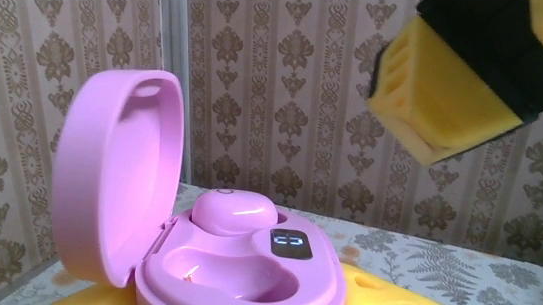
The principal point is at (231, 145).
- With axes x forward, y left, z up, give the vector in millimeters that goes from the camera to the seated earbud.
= (90, 2, -15)
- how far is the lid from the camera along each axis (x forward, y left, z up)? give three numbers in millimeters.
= (81, 24, -3)
